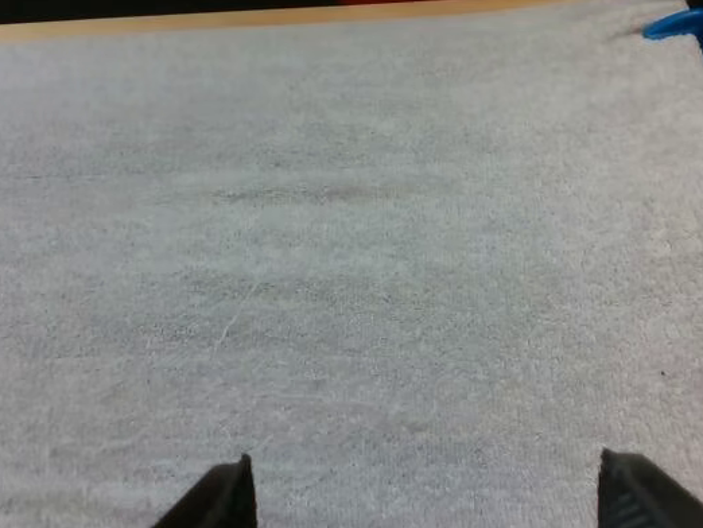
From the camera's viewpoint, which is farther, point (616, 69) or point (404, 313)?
point (616, 69)

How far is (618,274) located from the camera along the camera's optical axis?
1.463 ft

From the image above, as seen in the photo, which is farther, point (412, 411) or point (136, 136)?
point (136, 136)

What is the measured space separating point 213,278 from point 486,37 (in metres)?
0.310

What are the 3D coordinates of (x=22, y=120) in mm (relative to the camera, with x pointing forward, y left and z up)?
(641, 250, 109)

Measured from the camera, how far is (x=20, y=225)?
1.788 ft

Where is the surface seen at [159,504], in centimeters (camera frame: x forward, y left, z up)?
(37.9, 8.8, -11.1)

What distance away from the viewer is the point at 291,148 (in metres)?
0.571

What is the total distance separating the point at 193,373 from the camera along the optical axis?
1.422ft

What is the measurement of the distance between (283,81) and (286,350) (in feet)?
0.899

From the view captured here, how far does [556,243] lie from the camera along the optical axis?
47.0cm

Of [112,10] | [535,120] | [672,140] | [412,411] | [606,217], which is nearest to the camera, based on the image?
[412,411]

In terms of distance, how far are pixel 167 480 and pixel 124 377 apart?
0.073m

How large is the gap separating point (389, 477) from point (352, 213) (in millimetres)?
191

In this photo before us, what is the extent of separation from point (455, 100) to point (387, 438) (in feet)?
0.950

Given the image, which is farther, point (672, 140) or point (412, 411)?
point (672, 140)

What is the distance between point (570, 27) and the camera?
0.642 meters

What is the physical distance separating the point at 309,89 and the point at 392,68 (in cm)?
6.6

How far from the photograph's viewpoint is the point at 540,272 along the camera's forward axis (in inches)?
17.89

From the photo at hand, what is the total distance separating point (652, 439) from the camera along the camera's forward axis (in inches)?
14.54

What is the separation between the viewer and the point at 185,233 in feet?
1.700

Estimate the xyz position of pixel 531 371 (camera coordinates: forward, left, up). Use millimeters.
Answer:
(406, -90, -54)

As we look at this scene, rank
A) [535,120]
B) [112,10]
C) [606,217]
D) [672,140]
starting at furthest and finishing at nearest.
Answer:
[112,10]
[535,120]
[672,140]
[606,217]
